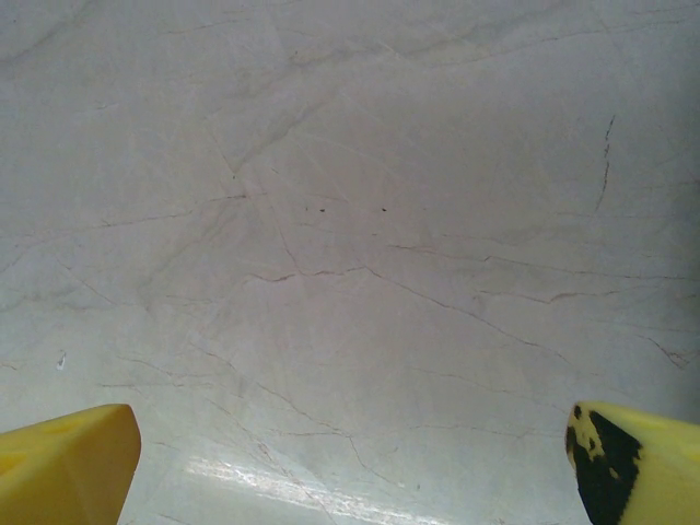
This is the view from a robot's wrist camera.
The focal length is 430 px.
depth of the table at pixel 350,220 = 0.23 m
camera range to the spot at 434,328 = 0.21 m
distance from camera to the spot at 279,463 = 0.22 m
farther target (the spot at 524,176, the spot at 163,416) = the spot at 163,416
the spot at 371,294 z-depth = 0.22 m
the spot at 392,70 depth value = 0.23 m
